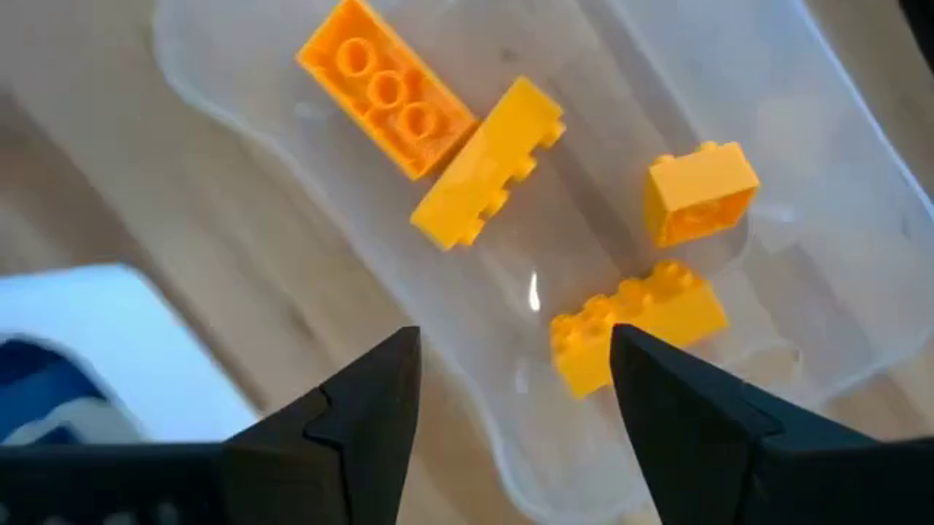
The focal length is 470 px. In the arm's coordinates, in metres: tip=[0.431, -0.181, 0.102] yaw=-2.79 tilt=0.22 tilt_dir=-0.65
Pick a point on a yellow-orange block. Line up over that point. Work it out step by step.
Yellow-orange block: pixel (371, 72)
Where the gripper would land: (525, 264)
Offset right in the image ~ -0.057 m
Offset up in the image ~ 0.076 m
Image right, in the arm's axes = (cos(yaw), sin(yaw)) = (cos(-2.79), sin(-2.79)) = (-0.939, -0.344)
Image up, in the arm's axes = (-sin(yaw), cos(yaw)) = (0.344, -0.939)
Move = offset right * image right + offset up * image up = -0.057 * (-0.939, -0.344) + 0.076 * (0.344, -0.939) = (0.080, -0.052) m
New position = tip + move = (0.431, -0.181) + (0.080, -0.052) = (0.511, -0.233) m
Length of the move = sqrt(0.080**2 + (-0.052)**2) = 0.095 m
Lined up before moving (within 0.02 m)? 0.095 >= 0.02, so no
